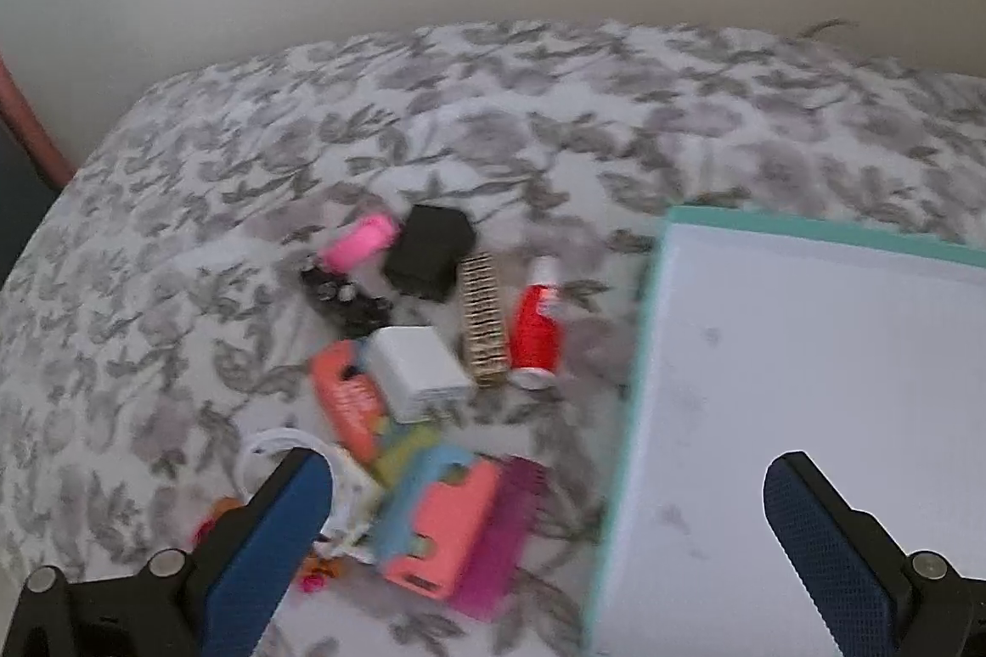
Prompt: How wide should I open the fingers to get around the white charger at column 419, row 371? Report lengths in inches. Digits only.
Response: 1.6

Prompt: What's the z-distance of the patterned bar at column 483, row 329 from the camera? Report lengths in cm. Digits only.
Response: 27.6

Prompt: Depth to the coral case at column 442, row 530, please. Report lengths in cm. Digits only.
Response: 21.2

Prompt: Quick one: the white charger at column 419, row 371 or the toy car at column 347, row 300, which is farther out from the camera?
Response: toy car

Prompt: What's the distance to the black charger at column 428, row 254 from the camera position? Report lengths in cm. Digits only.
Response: 29.6

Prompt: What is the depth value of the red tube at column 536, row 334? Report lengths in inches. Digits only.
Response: 10.2

